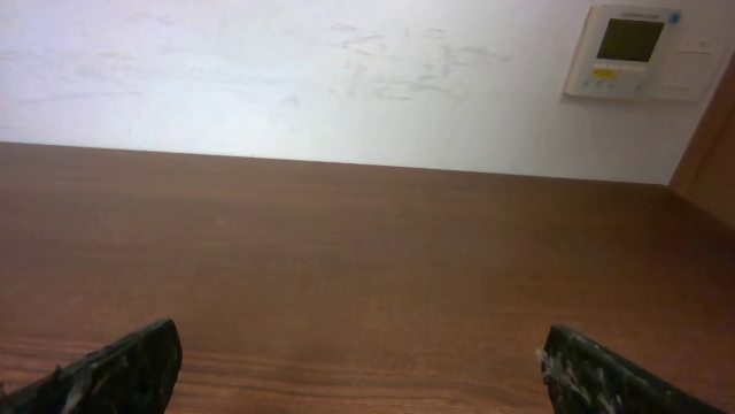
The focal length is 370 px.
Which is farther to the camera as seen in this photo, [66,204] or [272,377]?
[66,204]

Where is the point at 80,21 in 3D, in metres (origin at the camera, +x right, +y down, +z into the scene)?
(-0.398, -0.259, 0.519)

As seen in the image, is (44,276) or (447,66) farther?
(447,66)

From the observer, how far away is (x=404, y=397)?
269 mm

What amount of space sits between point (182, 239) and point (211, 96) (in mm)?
265

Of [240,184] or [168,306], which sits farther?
[240,184]

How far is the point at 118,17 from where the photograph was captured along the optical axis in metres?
0.517

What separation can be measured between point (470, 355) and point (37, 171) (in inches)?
24.28

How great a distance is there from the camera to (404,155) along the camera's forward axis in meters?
0.628

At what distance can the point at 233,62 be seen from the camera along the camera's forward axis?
0.550 m

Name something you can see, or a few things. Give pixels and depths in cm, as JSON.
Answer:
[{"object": "wall control panel", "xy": [634, 51], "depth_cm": 54.1}]

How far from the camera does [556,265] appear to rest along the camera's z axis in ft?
1.389

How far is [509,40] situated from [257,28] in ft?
1.193

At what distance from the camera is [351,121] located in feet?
1.958

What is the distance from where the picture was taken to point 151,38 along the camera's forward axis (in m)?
0.531

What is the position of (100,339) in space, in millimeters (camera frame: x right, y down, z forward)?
(-208, 105, 291)

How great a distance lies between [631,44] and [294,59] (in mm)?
492

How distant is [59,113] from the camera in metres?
0.581
